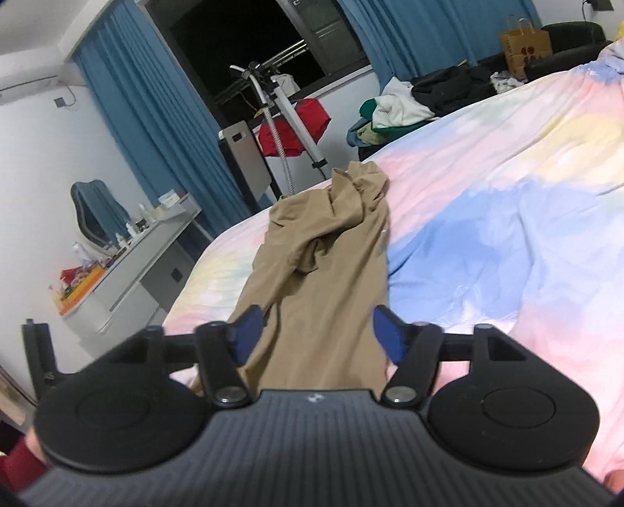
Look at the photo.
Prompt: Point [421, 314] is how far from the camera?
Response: Approximately 10.7in.

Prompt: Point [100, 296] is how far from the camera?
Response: Approximately 39.2in.

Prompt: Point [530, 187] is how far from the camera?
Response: Approximately 12.7in.

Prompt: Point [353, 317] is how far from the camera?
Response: Approximately 11.8in.

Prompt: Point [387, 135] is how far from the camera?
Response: Approximately 49.9in.

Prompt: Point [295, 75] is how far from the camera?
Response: Approximately 78.8in.

